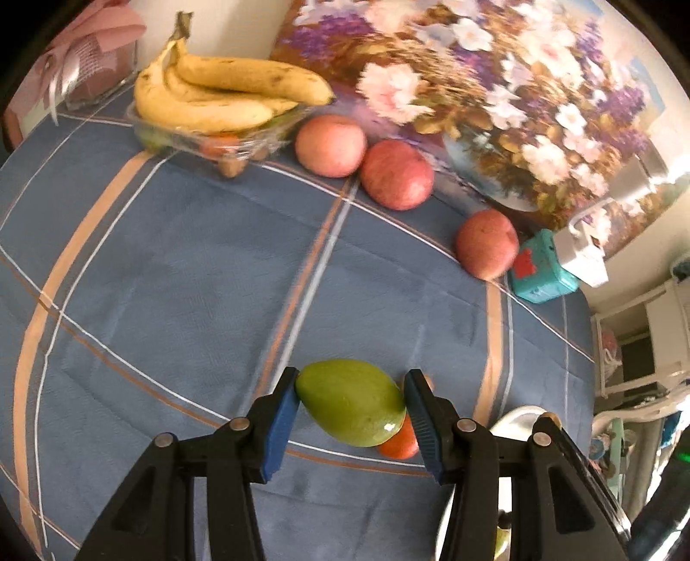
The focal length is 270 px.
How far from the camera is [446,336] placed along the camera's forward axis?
235 mm

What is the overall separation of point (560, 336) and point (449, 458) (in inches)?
16.63

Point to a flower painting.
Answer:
(496, 86)

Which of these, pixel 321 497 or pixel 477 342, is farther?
pixel 477 342

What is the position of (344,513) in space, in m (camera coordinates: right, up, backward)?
(-0.004, -0.161, -0.156)

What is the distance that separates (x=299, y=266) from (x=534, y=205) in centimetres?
31.0

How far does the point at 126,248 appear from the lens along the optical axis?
15.6 cm

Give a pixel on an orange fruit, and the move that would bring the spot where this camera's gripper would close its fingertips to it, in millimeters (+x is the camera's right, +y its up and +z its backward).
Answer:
(399, 442), offset (35, -62, -33)

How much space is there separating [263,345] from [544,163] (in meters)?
0.358

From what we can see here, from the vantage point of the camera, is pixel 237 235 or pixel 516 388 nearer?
pixel 237 235

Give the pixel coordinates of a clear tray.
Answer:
(207, 138)

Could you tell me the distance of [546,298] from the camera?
303mm

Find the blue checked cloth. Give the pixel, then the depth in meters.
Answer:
(173, 281), 0.166 meters

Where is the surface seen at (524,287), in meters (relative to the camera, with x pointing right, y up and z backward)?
(0.233, 0.020, -0.297)

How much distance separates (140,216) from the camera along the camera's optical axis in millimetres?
168

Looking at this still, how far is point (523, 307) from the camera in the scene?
1.010 feet

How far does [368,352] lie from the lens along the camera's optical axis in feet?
0.674

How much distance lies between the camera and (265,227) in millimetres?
207

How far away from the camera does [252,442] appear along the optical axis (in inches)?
2.78

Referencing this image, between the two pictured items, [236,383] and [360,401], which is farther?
[236,383]

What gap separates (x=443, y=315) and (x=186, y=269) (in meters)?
0.228

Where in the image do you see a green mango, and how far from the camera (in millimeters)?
(352, 402), 102 millimeters
